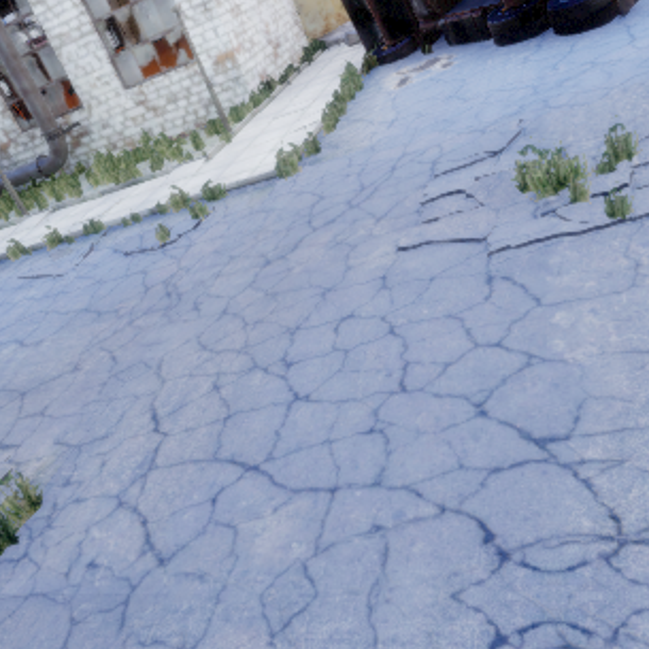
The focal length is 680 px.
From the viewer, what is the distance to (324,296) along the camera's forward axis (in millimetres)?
7526

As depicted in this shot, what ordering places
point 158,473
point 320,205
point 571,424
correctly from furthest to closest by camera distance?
point 320,205, point 158,473, point 571,424

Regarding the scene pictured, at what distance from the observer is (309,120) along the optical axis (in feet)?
50.5

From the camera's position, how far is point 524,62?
12.9 metres

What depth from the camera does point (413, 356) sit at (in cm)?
590

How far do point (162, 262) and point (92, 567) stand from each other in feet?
21.0

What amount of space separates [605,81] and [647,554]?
8.48m

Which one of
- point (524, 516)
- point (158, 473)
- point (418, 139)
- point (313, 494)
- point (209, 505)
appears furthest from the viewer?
point (418, 139)

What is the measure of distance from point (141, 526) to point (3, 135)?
70.8ft

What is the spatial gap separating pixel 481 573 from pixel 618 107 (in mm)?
7178

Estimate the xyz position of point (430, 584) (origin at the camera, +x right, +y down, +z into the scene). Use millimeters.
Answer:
(589, 1466, 3886)

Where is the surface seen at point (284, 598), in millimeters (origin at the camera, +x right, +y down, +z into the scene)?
(-258, 1677, 4155)

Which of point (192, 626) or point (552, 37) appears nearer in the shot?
point (192, 626)

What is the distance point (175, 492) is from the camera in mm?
5457

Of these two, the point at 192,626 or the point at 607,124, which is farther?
the point at 607,124

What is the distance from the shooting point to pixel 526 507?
4111 millimetres

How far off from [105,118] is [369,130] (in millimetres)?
12079

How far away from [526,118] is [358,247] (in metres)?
3.74

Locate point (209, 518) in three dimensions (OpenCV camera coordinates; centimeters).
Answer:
(-87, 144, 504)

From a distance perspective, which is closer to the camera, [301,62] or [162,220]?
[162,220]

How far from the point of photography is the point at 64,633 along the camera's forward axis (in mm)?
4553

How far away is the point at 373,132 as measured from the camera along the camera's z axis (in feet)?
41.4

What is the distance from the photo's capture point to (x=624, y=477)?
4.05 metres
